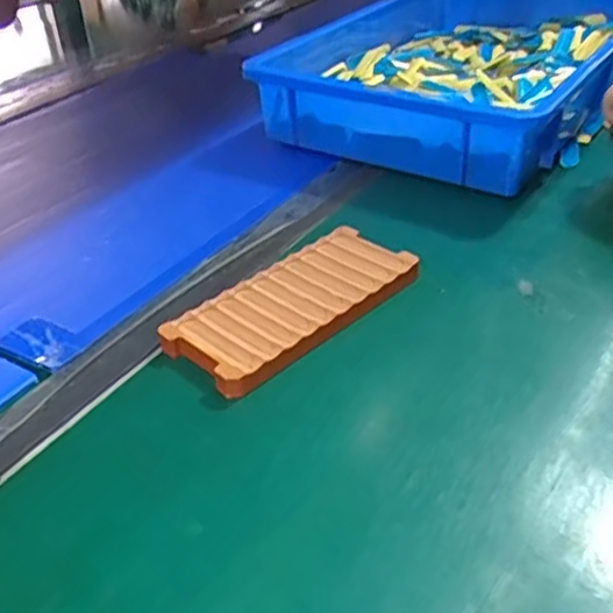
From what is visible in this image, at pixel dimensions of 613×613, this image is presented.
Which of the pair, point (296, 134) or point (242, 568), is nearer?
point (242, 568)

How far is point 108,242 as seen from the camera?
568 mm

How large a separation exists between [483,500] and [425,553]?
45 mm

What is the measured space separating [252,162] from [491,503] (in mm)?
444

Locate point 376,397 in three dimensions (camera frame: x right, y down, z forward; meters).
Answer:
(0.040, 0.052, 0.415)

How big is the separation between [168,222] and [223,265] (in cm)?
8.5

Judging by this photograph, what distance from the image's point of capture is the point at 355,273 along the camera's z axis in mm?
499

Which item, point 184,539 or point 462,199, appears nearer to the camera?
point 184,539

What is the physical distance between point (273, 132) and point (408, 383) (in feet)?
1.206

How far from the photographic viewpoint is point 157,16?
2523 millimetres

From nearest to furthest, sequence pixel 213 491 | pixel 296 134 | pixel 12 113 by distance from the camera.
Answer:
pixel 213 491
pixel 296 134
pixel 12 113

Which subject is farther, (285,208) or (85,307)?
(285,208)

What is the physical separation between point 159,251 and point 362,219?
0.166 meters

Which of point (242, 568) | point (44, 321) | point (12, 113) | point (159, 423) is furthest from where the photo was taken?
point (12, 113)

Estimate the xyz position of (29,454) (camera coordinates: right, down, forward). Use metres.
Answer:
(-0.151, 0.080, 0.388)

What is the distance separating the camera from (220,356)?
42.7 cm

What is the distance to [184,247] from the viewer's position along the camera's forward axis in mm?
558

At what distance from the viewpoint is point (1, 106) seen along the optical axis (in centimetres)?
85.7

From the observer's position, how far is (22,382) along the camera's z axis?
440mm

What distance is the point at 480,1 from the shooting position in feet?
3.129

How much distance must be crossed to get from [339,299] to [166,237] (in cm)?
17.3

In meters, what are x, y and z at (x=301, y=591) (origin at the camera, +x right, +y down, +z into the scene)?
(-0.002, 0.126, 0.317)

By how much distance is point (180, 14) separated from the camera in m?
2.658
